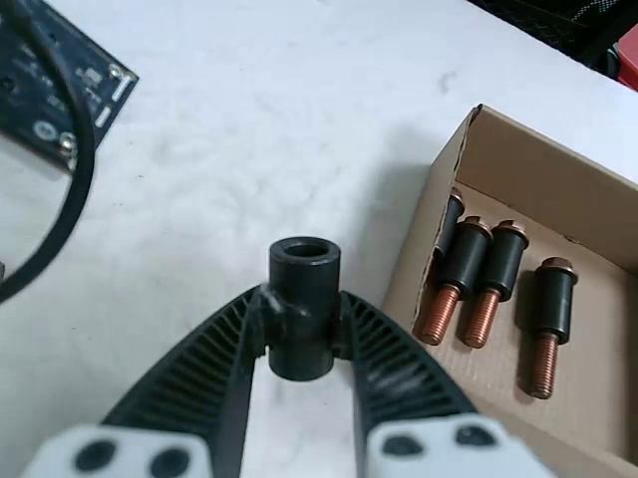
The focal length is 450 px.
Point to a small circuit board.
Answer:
[34,82]

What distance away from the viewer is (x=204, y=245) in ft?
0.652

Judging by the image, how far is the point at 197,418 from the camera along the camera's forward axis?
84 millimetres

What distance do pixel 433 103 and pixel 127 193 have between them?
7.64 inches

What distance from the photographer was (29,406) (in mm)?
152

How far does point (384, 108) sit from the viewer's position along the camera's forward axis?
0.277 metres

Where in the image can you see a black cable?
[77, 192]

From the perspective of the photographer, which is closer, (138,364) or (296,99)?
(138,364)

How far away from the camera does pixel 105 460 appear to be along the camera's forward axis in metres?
0.070

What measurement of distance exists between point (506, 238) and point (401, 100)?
11.6 centimetres

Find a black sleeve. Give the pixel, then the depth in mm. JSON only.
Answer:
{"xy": [304, 261], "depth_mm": 124}

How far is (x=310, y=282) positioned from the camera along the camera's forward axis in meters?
0.125

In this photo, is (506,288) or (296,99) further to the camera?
(296,99)

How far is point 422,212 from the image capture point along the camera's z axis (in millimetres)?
222

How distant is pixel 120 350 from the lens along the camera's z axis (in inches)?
6.63

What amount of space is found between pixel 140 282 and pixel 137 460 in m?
0.123

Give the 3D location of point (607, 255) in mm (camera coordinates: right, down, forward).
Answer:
(157, 9, 255)

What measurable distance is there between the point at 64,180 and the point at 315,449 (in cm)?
15.5

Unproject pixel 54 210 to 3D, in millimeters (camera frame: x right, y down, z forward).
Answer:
(-115, -12, 190)

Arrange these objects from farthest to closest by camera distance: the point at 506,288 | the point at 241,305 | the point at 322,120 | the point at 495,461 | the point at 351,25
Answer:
the point at 351,25 > the point at 322,120 > the point at 506,288 > the point at 241,305 > the point at 495,461
